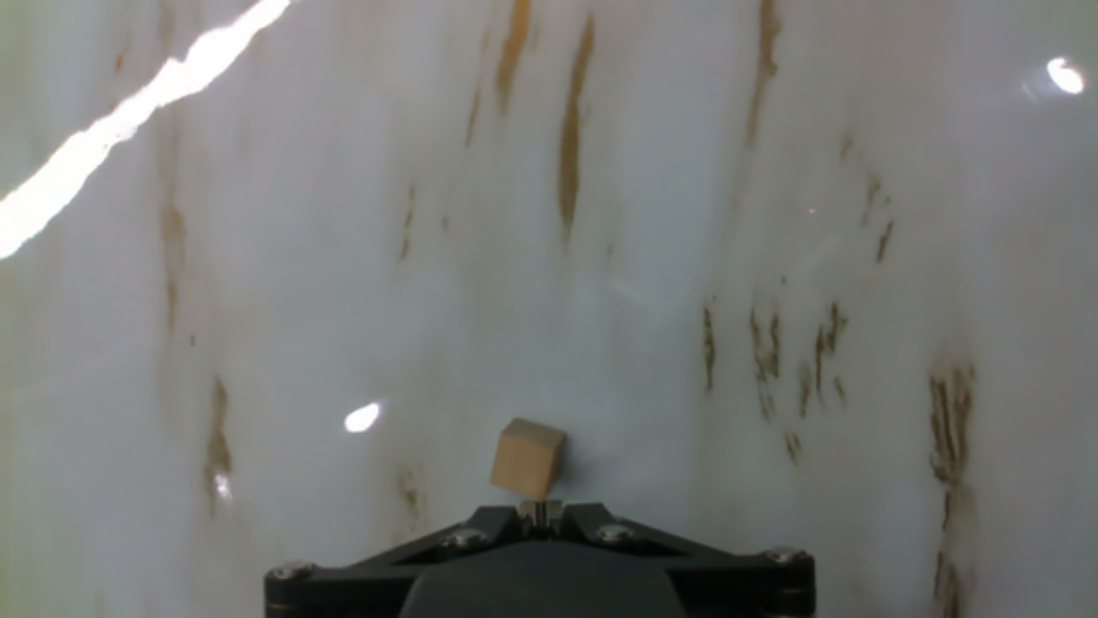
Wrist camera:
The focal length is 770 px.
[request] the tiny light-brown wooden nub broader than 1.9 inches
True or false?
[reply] false
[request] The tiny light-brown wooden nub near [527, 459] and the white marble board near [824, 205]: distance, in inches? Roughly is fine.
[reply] 5 inches
